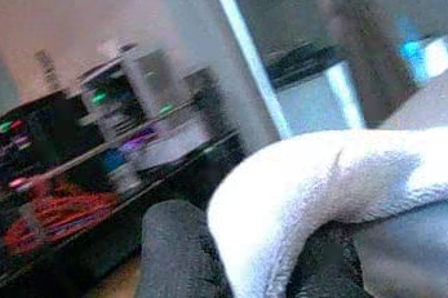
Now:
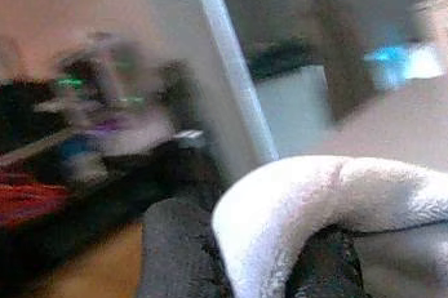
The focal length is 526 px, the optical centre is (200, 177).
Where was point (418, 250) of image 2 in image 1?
moved
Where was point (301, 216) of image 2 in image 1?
moved
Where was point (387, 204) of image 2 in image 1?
moved
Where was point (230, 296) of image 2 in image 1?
on the gripper
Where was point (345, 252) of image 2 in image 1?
on the gripper
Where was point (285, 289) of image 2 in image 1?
on the gripper
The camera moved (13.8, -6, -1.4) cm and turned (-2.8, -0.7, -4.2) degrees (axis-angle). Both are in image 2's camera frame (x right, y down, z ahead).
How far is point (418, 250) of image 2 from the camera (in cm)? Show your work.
Same point in image 1: it moved, so can't triangulate
Depth by eye ≈ 8.4 cm
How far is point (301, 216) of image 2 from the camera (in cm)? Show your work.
Same point in image 1: it moved, so can't triangulate
Depth by eye ≈ 7.2 cm
